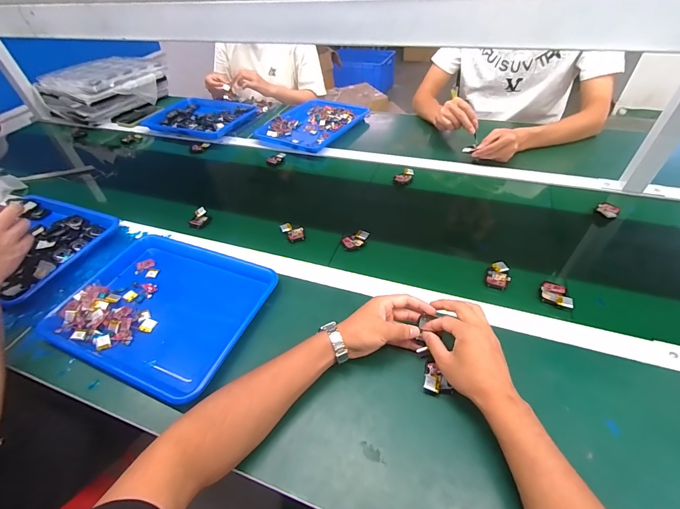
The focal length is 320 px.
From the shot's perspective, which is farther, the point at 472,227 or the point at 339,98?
the point at 339,98

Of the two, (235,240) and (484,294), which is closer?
(484,294)

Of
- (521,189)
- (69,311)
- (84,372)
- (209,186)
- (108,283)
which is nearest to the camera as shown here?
(84,372)

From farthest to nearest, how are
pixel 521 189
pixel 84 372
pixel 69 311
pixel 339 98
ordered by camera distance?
1. pixel 339 98
2. pixel 521 189
3. pixel 69 311
4. pixel 84 372

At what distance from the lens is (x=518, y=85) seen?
92.5 cm

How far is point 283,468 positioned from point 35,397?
523 millimetres

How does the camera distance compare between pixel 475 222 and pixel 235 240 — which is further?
pixel 475 222

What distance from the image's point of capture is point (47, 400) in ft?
1.93

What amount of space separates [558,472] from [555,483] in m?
0.01

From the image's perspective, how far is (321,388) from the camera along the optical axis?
439 mm

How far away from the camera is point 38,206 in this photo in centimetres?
75.4

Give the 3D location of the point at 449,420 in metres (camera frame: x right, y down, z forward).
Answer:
(0.138, 0.209, 0.405)

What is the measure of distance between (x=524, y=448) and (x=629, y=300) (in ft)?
1.46

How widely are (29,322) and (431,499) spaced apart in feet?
2.27

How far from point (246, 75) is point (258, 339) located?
0.92m

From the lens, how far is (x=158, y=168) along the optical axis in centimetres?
145.3

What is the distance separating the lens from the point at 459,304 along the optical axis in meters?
0.43

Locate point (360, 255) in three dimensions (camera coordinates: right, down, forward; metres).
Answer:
(0.040, 0.001, 0.629)

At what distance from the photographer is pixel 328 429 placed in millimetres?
409

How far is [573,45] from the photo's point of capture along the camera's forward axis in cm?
28.2

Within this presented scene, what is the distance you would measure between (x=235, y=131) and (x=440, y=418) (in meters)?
0.95

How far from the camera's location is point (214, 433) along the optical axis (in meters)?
0.36

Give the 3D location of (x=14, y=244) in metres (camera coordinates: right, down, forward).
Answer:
(-0.503, -0.015, 0.500)
